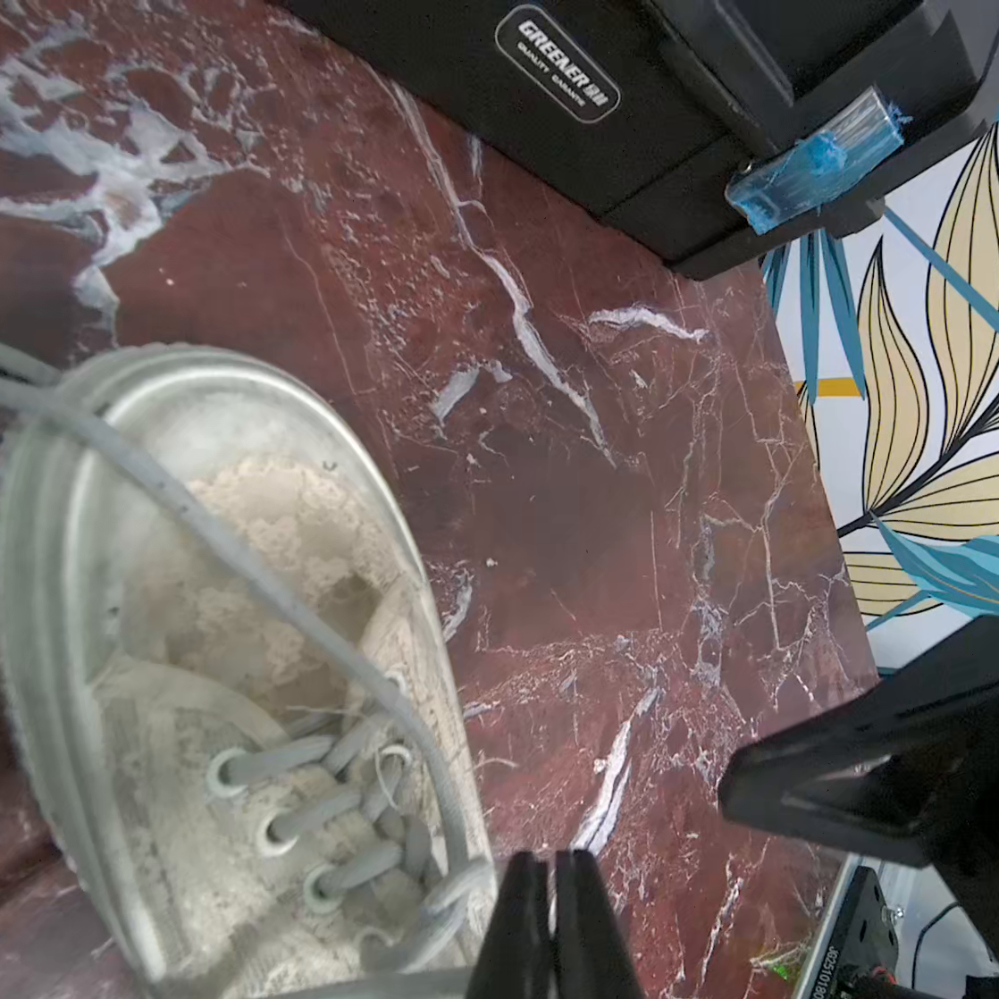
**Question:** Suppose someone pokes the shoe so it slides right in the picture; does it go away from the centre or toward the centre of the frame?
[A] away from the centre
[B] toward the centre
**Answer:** [B]

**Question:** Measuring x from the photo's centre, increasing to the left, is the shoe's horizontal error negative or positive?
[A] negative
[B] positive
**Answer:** [B]

